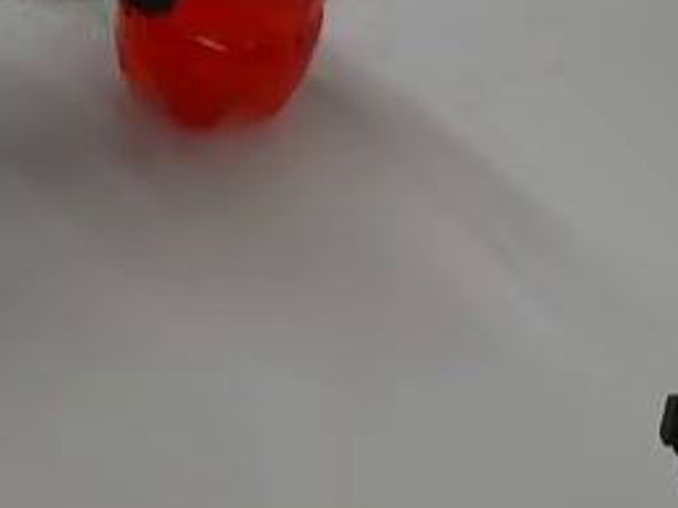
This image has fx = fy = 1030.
The spot at pixel column 577, row 235 is at a depth of 36.6 cm.
Checking the spot at pixel column 84, row 136 against the spot at pixel column 522, row 191, the farther from the camera turns out to be the spot at pixel column 522, row 191.
The distance between the lens and the spot at pixel column 160, row 191 is 31.9 cm.
From where the picture was taken, the spot at pixel column 168, row 115 is about 33.5 cm away.
The image puts the spot at pixel column 358, row 175 at a depth of 35.3 cm.
The spot at pixel column 170, row 126 appears at a camera distance of 33.8 cm.
The spot at pixel column 577, row 235 and the spot at pixel column 170, row 126 are 14.4 cm apart.
